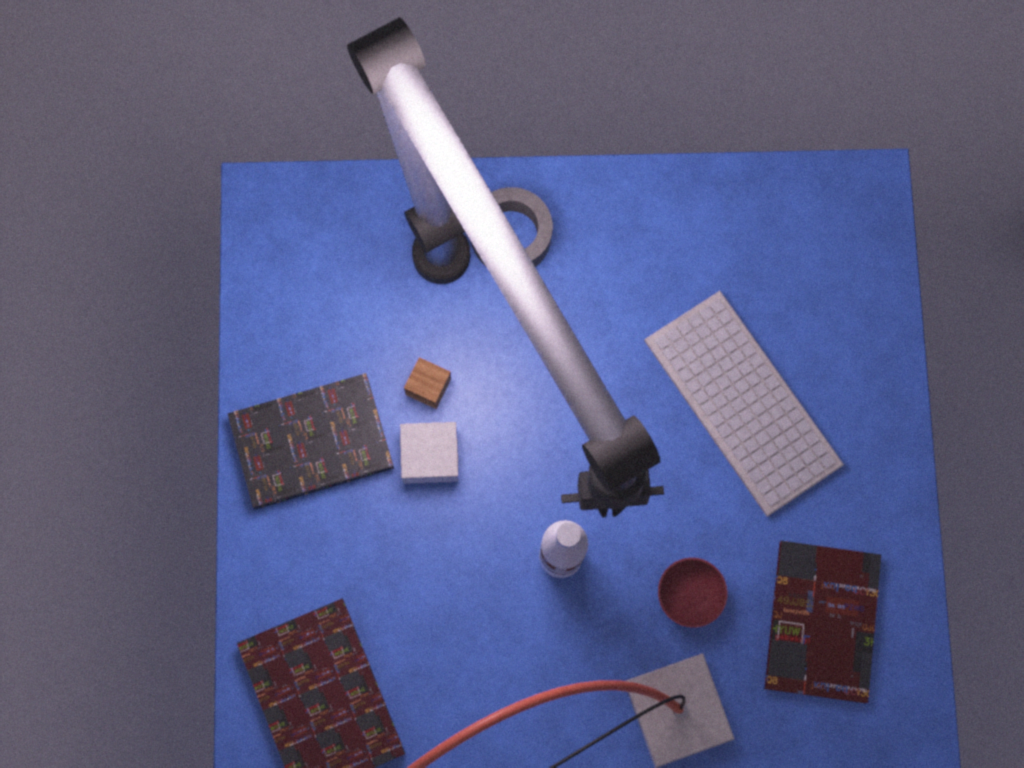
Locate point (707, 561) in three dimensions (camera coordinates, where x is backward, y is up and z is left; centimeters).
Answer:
(-222.7, -24.1, -26.6)

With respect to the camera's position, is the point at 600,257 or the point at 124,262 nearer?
the point at 600,257

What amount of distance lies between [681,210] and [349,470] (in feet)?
1.995

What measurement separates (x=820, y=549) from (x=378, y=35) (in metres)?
0.936

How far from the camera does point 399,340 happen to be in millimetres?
2323

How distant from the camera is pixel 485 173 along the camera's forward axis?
2.380 metres

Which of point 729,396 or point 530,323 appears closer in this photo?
point 530,323

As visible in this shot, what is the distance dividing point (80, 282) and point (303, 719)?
1.241 meters

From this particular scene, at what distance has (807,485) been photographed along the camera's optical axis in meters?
2.271

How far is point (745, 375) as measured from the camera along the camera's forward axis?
7.559 ft

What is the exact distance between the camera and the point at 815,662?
87.32 inches

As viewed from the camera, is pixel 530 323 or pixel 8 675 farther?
pixel 8 675

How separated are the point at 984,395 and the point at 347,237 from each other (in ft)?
4.447

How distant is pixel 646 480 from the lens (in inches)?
78.61

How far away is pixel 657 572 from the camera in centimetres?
225.6

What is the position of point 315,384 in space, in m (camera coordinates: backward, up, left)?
(-2.308, -0.001, 0.277)

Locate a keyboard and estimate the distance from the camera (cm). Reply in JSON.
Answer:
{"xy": [743, 403], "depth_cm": 229.2}

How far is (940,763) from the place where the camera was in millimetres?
2204
